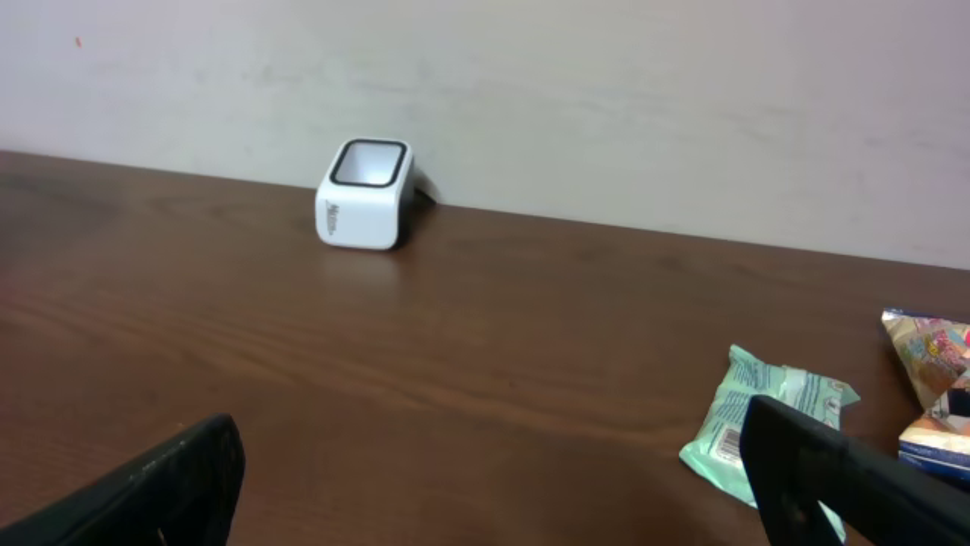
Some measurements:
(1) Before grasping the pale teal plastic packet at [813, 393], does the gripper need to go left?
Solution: no
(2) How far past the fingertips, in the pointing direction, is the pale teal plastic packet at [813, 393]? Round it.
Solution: The approach depth from the fingertips to the pale teal plastic packet at [813, 393] is about 7 inches.
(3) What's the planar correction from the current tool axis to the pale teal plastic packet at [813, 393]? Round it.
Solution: To line the gripper up with the pale teal plastic packet at [813, 393] in its own frame, it should move 8 inches right and 5 inches down.
